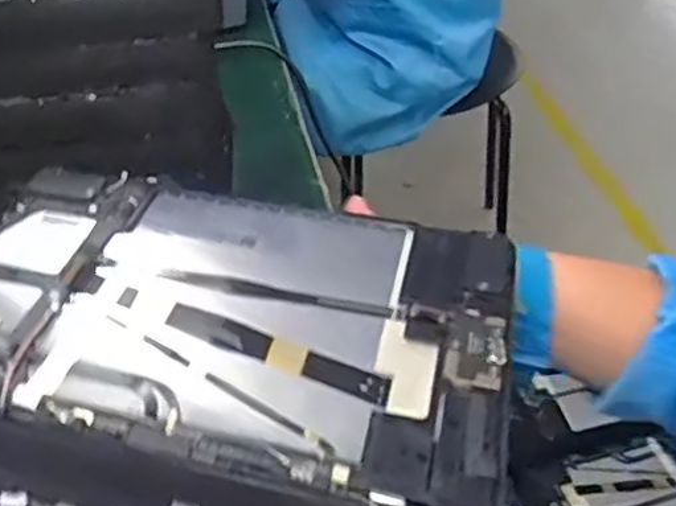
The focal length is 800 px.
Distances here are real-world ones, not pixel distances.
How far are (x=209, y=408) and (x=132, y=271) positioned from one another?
9.2cm

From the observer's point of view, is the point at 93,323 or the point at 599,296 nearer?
the point at 93,323

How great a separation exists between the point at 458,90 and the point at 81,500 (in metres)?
0.960

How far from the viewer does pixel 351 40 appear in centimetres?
109.7

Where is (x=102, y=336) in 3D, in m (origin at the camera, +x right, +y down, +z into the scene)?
(-0.094, 0.033, 0.313)

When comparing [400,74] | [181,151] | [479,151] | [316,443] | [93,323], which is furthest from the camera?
[479,151]

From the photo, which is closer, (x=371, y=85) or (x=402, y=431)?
(x=402, y=431)

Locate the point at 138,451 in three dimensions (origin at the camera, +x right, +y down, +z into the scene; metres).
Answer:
(-0.069, 0.068, 0.277)

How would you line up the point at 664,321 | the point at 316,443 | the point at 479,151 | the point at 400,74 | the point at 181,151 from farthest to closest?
the point at 479,151 → the point at 400,74 → the point at 181,151 → the point at 664,321 → the point at 316,443

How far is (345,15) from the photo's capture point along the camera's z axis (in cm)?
107.3

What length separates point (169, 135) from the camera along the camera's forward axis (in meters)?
0.453

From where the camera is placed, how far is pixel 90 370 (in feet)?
0.982

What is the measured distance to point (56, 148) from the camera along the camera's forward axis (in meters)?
0.438

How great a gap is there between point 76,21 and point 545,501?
2.793 feet

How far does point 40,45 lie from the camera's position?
40.7 centimetres

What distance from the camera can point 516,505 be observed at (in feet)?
3.354

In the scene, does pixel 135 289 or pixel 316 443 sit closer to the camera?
pixel 316 443

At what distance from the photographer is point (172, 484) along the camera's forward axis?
28.2cm

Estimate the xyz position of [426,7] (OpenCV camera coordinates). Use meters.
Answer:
(0.121, -0.338, 1.076)

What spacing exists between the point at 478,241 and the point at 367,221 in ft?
0.168

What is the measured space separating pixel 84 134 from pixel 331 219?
6.37 inches

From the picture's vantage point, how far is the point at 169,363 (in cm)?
30.6

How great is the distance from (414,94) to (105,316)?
85.9 centimetres
